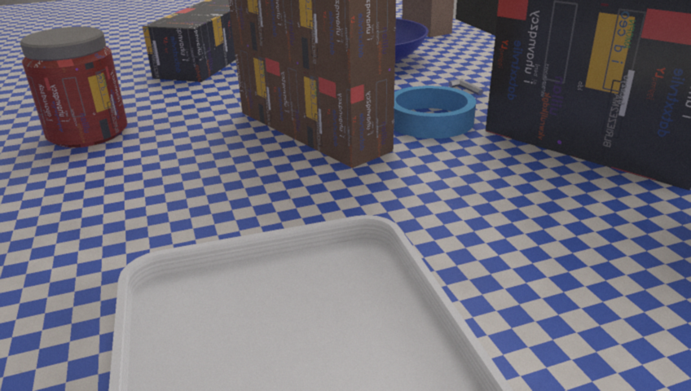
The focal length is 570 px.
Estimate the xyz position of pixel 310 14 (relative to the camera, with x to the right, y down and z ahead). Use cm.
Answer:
(-3.1, -15.7, 49.4)

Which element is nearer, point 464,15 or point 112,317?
point 112,317

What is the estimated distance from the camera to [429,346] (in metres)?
0.323

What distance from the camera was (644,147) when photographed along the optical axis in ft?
1.594

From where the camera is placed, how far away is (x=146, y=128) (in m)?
0.620

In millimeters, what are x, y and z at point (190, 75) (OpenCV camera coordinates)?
(-204, -158, 751)

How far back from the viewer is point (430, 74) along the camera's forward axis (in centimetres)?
75.7

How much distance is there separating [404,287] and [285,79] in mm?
274

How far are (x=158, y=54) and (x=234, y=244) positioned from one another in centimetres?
45.2

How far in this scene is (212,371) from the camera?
0.311 metres

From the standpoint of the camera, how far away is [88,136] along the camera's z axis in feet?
1.875

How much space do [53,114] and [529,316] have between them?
47.3 centimetres

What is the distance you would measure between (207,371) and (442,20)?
752 millimetres

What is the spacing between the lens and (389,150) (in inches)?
21.59

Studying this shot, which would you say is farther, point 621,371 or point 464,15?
point 464,15

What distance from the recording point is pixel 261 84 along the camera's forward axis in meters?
0.597

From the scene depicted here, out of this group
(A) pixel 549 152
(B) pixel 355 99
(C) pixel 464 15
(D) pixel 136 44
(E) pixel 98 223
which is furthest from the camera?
(C) pixel 464 15

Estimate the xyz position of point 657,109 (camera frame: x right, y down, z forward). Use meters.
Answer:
(0.255, -0.070, 0.467)

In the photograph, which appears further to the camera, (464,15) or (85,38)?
(464,15)

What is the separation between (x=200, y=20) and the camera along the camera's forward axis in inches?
29.67

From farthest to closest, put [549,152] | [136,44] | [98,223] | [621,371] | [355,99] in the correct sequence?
[136,44] → [549,152] → [355,99] → [98,223] → [621,371]

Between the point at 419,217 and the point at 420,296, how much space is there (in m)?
0.100

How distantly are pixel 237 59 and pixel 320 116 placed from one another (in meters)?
0.144
